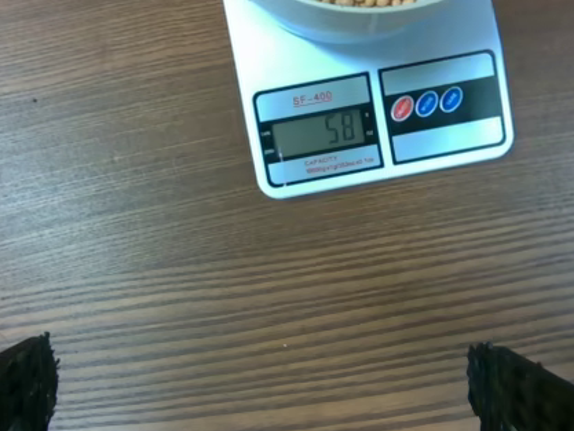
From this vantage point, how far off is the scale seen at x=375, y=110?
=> 0.26 m
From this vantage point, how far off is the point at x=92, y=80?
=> 0.27 m
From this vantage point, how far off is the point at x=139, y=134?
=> 0.27 m
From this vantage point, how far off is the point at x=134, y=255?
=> 0.27 m
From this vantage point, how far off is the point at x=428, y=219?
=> 0.28 m
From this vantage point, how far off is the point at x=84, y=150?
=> 0.27 m
